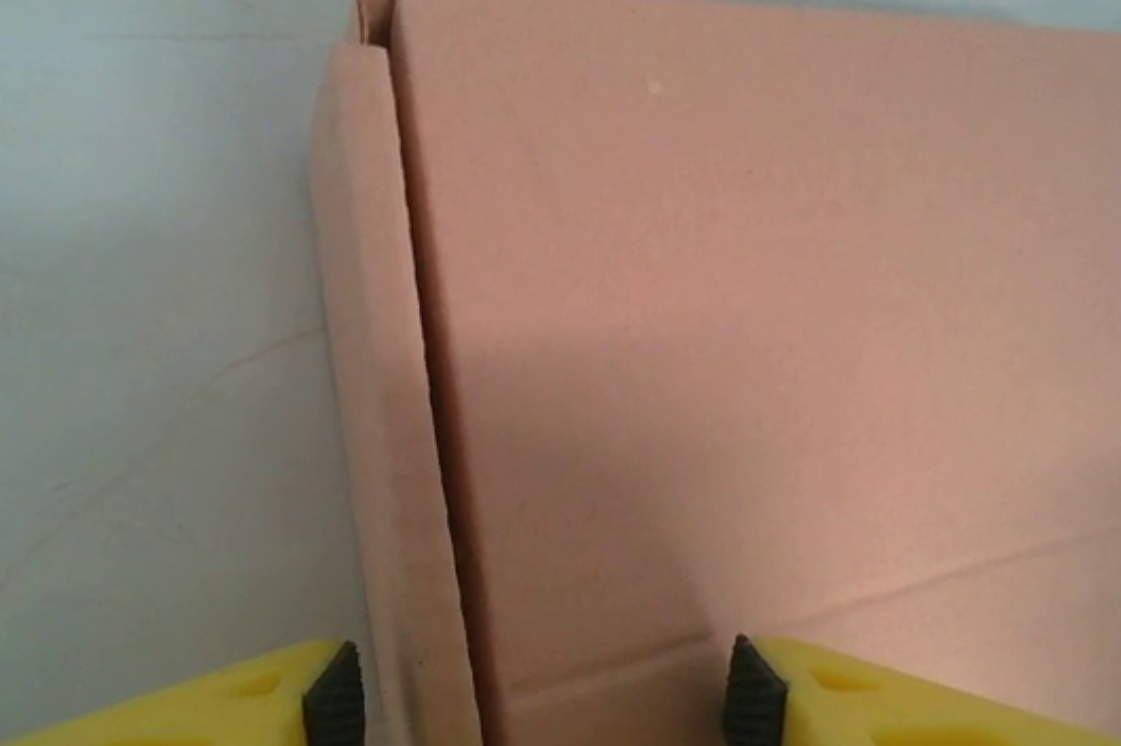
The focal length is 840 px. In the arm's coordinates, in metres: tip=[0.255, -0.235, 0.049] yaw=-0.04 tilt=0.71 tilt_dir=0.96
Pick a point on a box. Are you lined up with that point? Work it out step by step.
Box: pixel (751, 318)
Spot straight below the gripper: (531, 674)
Error right in the image ≈ 0.031 m
Error up in the image ≈ 0.043 m
Image right, in the arm's axes = (cos(yaw), sin(yaw)) = (cos(-0.04), sin(-0.04)) = (0.999, -0.040)
Image up, in the arm's axes = (-sin(yaw), cos(yaw)) = (0.040, 0.999)
Move = error right × image right + error up × image up = 0.031 × (0.999, -0.040) + 0.043 × (0.040, 0.999) = (0.033, 0.042) m
Goal = tip + move = (0.255, -0.235) + (0.033, 0.042) = (0.288, -0.193) m
Distance to move = √(0.033² + 0.042²) = 0.053 m
Lined up (within 0.02 m)? 0.053 ≥ 0.02, so no
